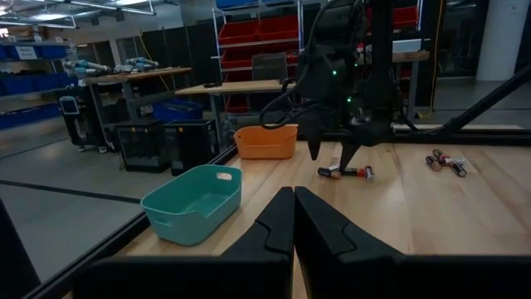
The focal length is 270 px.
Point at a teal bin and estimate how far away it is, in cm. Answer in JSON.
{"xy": [191, 204], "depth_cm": 47.1}
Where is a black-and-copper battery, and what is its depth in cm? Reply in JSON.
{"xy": [434, 164], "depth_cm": 53.6}
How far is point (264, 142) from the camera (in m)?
0.73
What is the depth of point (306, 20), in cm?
353.3
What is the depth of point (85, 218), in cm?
204.0
